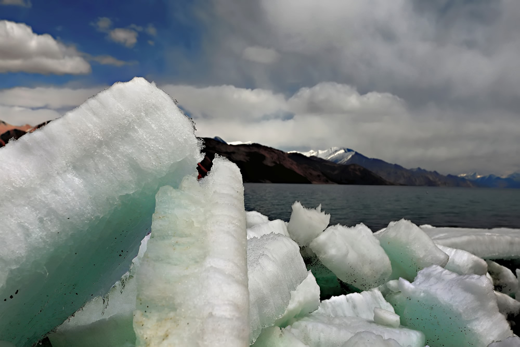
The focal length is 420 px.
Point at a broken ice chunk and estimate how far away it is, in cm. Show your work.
Position in the image: (271, 278)
Edge pixels: (254, 342), (280, 234)
Span in pixels = √((280 - 254)² + (342 - 234)²) = 111 px
Actual span ≈ 50.0 cm
Depth = focal length × actual span / span in pixels = 420 × 50.0 / 111 = 189.2 cm
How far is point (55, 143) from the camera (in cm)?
155.7
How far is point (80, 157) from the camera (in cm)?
158.4
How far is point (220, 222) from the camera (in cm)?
156.6
